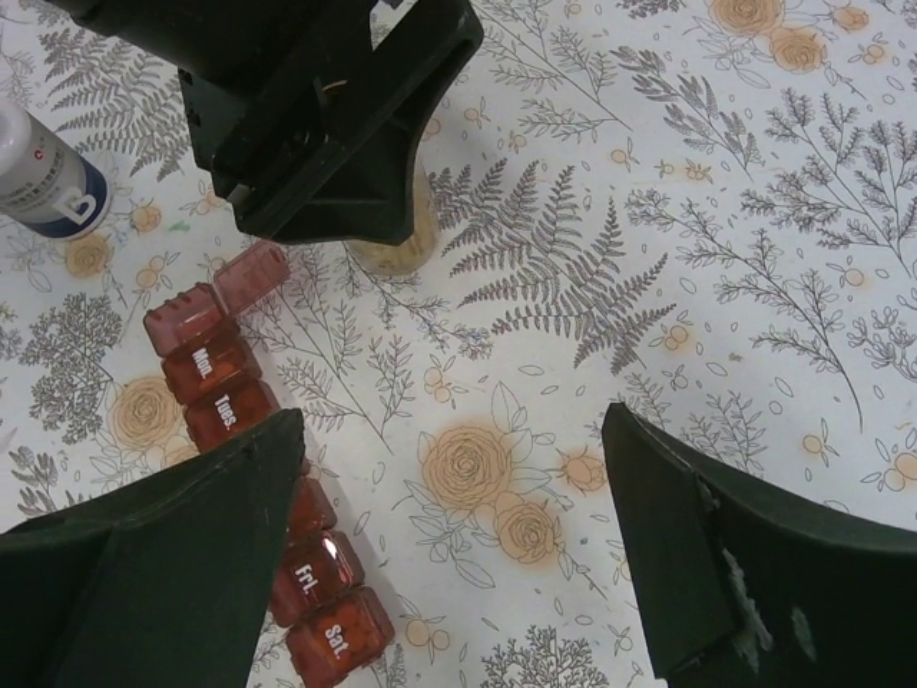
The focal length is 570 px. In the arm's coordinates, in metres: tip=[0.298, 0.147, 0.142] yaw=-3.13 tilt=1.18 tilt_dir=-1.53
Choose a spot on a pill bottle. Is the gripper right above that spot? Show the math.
Pill bottle: at (52, 192)
Where the gripper would land: (478, 471)
Error right in the picture: about -0.221 m
Error up in the picture: about 0.142 m
Picture right, in the arm's axes = (cos(yaw), sin(yaw)) = (cos(-3.13), sin(-3.13)) = (-1.000, -0.012)
Picture up, in the arm's axes = (-sin(yaw), cos(yaw)) = (0.012, -1.000)
Move = error right * picture right + error up * picture up = -0.221 * (-1.000, -0.012) + 0.142 * (0.012, -1.000) = (0.223, -0.139) m
Goal = tip + move = (0.298, 0.147) + (0.223, -0.139) = (0.521, 0.008) m
Length of the move = sqrt(0.223^2 + (-0.139)^2) = 0.263 m
Lined up (within 0.02 m)? 0.263 >= 0.02, so no
